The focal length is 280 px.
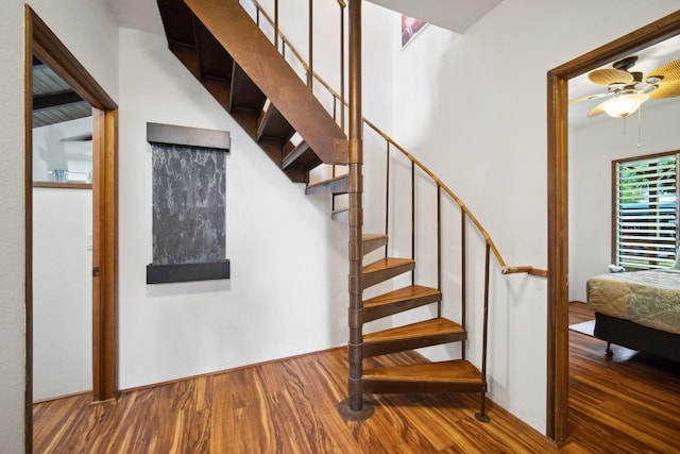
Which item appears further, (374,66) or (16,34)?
(374,66)

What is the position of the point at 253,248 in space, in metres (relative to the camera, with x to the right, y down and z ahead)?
(-0.77, 0.19, 2.53)

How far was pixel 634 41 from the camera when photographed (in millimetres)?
1311

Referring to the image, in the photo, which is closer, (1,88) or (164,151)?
(1,88)

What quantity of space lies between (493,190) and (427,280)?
1.03 metres

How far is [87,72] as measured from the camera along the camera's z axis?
1.63 metres

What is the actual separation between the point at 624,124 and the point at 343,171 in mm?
4214

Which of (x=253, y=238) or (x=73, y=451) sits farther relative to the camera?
(x=253, y=238)

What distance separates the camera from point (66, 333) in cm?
213

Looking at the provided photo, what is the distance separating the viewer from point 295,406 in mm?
1977

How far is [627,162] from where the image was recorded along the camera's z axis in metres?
4.06

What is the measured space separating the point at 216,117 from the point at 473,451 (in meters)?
2.92

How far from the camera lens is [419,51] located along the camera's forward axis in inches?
109

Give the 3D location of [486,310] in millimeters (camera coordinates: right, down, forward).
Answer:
(946, 544, 1843)

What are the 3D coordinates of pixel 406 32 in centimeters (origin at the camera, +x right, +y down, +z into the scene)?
(69, -202, 296)

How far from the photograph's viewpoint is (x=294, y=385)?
2236 mm

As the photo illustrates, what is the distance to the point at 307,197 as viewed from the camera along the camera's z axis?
2705 millimetres

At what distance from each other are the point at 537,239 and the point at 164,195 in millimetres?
2677

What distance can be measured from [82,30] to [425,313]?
3.17 metres

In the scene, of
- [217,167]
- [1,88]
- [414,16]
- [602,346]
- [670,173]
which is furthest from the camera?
[670,173]

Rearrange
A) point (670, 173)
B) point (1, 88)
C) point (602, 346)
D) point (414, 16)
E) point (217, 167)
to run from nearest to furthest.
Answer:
1. point (1, 88)
2. point (414, 16)
3. point (217, 167)
4. point (602, 346)
5. point (670, 173)

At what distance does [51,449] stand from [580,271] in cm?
614

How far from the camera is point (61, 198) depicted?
2074mm
